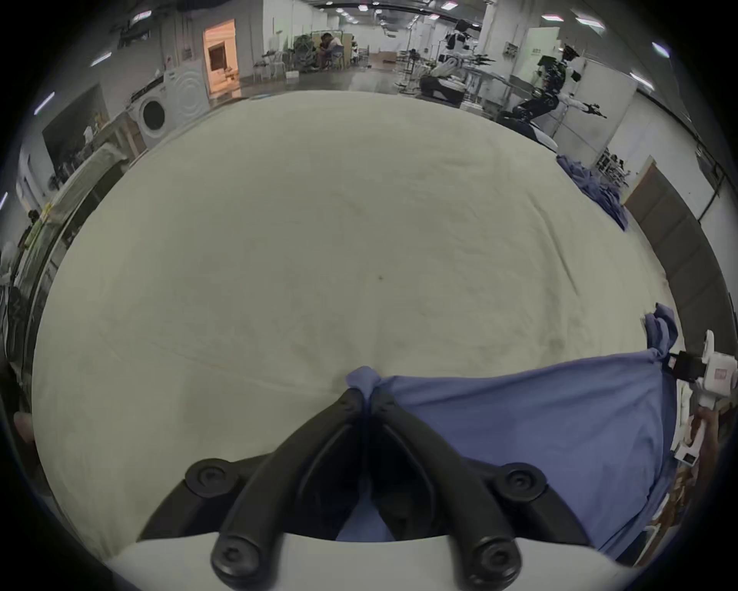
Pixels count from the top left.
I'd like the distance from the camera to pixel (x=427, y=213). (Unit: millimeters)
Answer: 172 mm
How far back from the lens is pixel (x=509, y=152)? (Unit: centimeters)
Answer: 31.1 cm
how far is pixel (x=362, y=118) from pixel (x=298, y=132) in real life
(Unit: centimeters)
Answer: 11.9 cm
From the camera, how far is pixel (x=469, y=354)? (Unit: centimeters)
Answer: 12.0 cm
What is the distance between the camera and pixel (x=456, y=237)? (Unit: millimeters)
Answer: 161 mm
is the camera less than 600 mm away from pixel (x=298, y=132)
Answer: Yep
